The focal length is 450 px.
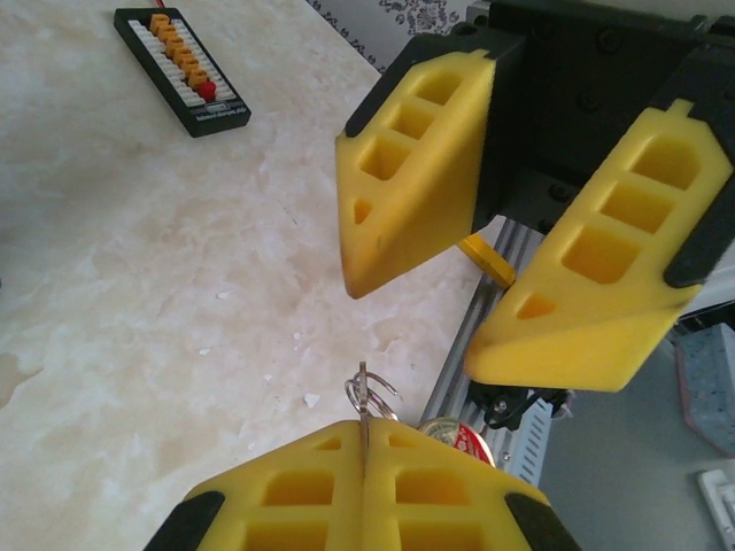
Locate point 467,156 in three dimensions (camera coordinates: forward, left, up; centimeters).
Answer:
(12.1, -2.9, 3.3)

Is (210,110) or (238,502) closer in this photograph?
(238,502)

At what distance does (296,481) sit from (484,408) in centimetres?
44.3

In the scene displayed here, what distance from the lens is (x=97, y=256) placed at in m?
0.34

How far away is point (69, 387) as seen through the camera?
0.30m

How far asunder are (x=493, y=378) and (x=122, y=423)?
0.964ft

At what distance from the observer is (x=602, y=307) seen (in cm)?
7.9

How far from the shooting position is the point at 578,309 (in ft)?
0.26

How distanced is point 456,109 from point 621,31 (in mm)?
41

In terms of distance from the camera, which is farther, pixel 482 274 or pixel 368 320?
pixel 482 274

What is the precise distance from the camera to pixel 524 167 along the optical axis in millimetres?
146

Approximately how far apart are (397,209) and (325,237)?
1.204 ft

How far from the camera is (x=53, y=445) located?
278mm

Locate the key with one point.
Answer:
(363, 404)

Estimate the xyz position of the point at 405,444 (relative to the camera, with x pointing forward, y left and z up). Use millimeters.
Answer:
(80, -8, -29)

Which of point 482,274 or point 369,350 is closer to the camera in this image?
point 369,350

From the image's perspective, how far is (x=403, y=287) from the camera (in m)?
0.49

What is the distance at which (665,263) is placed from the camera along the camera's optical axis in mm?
78
